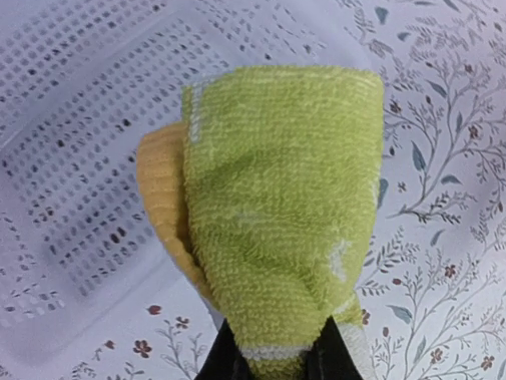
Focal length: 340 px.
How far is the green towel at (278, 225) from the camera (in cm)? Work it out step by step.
Physical span ≈ 4.3 cm
Edge pixels: (190, 225), (372, 225)
Span in pixels = 372 - 190 = 182 px
Distance from the camera = focal length × physical span / span in pixels = 340 × 4.3 / 182 = 8.0 cm
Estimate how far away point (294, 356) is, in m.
0.062
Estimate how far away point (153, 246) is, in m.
0.274
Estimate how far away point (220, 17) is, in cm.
32.7
